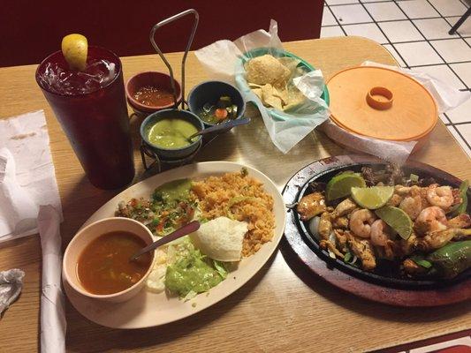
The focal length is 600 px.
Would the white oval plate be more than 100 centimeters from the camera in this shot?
nope
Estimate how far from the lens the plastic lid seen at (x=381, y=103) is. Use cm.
93.5 centimeters
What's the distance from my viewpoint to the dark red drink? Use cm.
72.4 centimeters
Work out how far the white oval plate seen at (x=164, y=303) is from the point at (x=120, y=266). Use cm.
6.8 centimeters
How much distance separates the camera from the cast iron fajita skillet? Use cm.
76.7 centimeters
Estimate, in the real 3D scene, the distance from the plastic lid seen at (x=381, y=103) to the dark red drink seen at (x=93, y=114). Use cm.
45.2 centimeters
